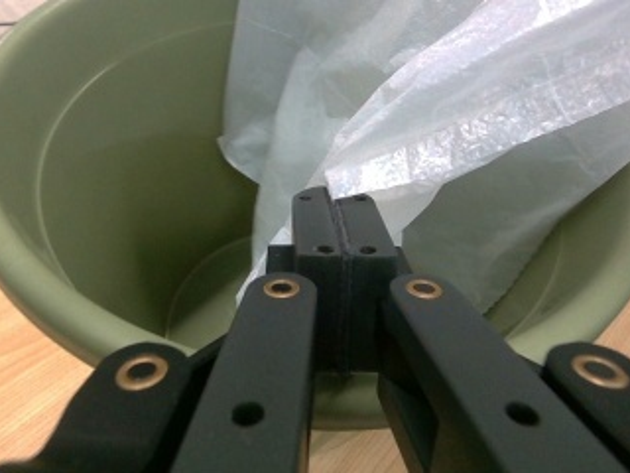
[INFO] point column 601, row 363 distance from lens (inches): 2.4
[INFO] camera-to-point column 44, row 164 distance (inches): 5.8
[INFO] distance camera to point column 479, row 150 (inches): 4.6
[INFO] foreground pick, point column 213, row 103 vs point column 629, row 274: point column 629, row 274
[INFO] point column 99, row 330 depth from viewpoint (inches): 3.1
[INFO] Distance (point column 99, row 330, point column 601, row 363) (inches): 3.2
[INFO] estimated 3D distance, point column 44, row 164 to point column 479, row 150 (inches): 5.7
